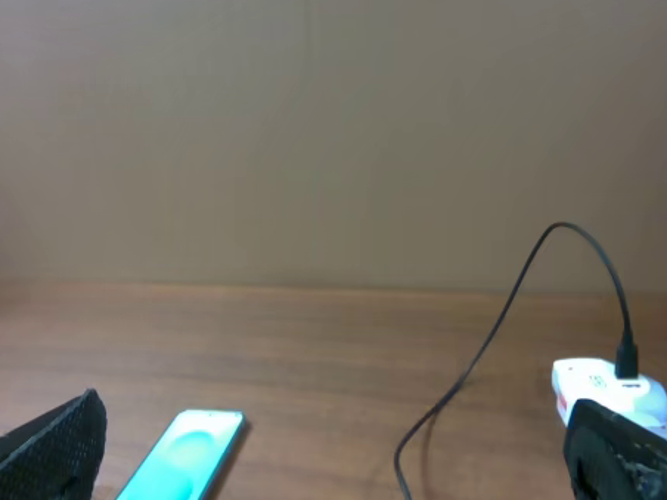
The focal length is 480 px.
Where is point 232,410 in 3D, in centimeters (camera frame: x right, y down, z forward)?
(-9.6, 15.4, 45.8)

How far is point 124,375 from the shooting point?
53.6cm

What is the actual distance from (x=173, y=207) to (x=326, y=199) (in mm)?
246

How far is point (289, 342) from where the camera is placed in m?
0.567

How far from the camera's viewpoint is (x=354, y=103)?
59.5 centimetres

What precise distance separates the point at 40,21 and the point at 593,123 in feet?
2.441

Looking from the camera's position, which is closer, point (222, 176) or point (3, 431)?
point (3, 431)

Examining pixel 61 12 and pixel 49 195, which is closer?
pixel 61 12

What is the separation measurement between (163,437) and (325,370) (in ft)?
0.550

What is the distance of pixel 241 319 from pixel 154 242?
233 millimetres

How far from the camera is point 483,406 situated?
16.73 inches

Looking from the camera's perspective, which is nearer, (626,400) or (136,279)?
(626,400)

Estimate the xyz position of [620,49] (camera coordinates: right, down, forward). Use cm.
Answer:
(30.2, -21.1, 49.5)

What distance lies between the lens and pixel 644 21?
48.0 cm

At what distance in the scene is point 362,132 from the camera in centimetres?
60.5

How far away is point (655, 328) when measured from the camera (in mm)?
511

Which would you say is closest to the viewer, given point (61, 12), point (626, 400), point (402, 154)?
point (626, 400)

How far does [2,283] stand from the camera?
2.864 ft

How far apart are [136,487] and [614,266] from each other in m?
0.563

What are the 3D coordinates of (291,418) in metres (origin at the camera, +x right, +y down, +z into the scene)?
(-0.038, 0.153, 0.438)

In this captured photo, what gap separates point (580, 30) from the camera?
0.499m

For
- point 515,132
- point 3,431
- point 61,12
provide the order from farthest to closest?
point 61,12 → point 515,132 → point 3,431

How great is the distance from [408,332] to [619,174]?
0.989 ft
